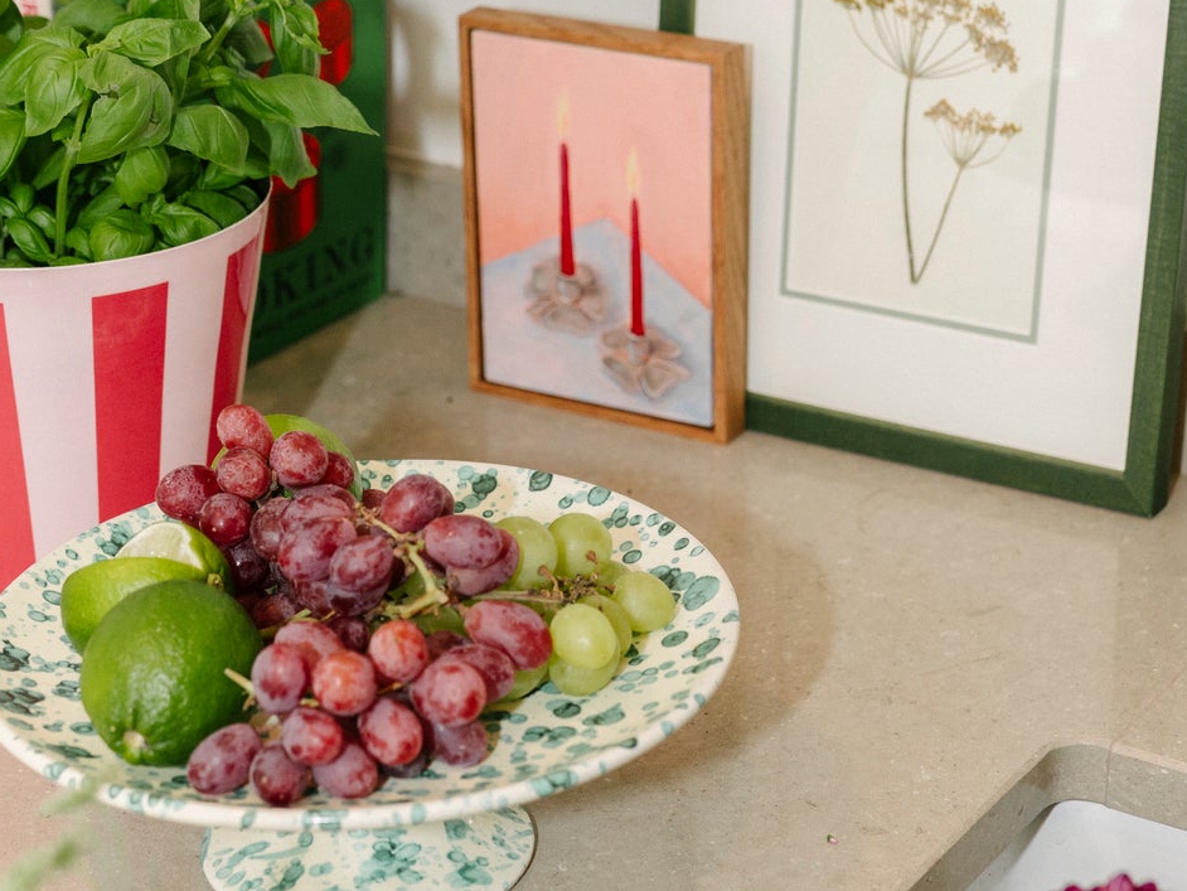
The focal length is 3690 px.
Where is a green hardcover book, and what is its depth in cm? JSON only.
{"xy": [350, 3], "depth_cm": 179.5}
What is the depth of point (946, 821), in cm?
140.6
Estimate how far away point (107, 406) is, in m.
1.507
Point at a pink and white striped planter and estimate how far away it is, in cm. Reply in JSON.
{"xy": [39, 393], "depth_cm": 149.0}
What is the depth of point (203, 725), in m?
1.291
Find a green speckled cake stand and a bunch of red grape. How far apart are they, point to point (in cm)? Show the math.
Green speckled cake stand: at (420, 814), depth: about 125.6 cm
Bunch of red grape: at (354, 618), depth: about 132.6 cm
Gap across the image: about 6.8 cm
Depth gap = 132.6 - 125.6 = 7.0 cm
Distance = sqrt(gap across the image^2 + depth gap^2) = sqrt(6.8^2 + 7.0^2) = 9.8 cm
